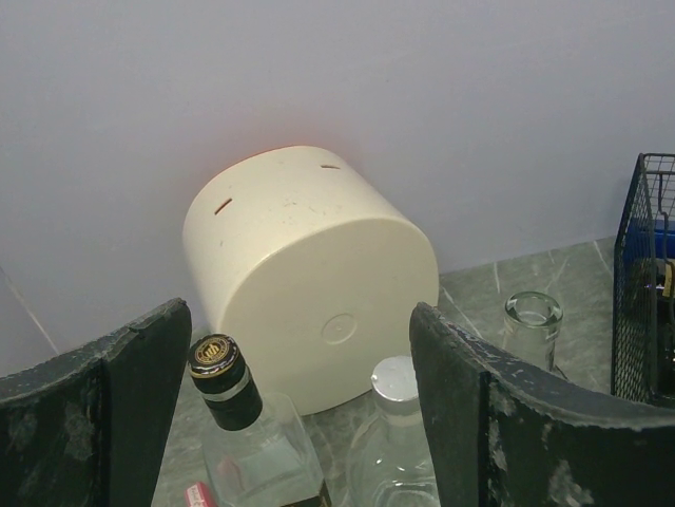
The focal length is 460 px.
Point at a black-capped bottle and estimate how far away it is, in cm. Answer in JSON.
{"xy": [261, 459], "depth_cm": 26.5}
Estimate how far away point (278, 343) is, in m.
0.41
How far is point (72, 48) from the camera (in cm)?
45.6
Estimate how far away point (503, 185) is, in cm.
59.8
